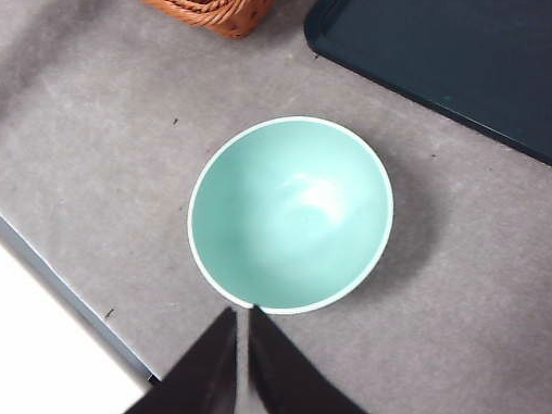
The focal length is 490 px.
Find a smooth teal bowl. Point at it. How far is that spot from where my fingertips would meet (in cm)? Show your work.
Where the fingertips would meet: at (244, 322), depth: about 12.3 cm
Smooth teal bowl: at (290, 211), depth: about 33.7 cm
Forward = object depth - fingertip depth = 33.7 - 12.3 = 21.4 cm
Right of the fingertips: about 3.4 cm
Down from the fingertips: about -2.5 cm
Total distance = sqrt(forward^2 + right^2 + down^2) = sqrt(21.4^2 + 3.4^2 + (-2.5)^2) = 21.8 cm
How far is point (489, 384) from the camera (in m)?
0.268
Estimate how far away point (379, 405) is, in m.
0.282
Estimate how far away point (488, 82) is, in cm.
32.3
